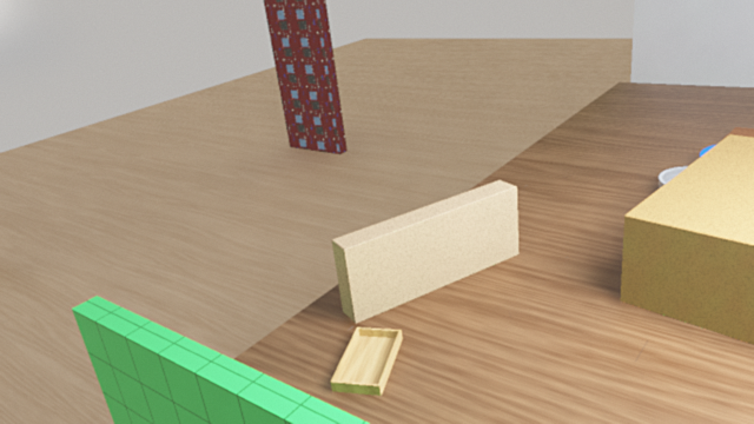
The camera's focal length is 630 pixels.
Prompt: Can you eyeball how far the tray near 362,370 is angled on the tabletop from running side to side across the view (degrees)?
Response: 75

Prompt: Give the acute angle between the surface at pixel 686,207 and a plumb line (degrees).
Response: 90

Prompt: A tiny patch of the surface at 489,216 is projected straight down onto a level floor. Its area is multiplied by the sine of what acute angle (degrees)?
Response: 0

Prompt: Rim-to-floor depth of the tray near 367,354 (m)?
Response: 0.008

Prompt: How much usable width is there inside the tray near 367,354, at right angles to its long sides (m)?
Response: 0.038

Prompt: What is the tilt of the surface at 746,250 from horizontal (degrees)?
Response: 89

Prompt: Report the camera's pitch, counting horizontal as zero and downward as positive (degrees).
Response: 24

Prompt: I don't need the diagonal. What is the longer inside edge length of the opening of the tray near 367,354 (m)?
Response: 0.073

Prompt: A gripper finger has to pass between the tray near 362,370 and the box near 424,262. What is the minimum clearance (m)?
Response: 0.021

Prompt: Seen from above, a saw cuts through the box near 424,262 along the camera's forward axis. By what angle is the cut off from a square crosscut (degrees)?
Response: 30

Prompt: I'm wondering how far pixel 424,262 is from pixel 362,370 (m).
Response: 0.136

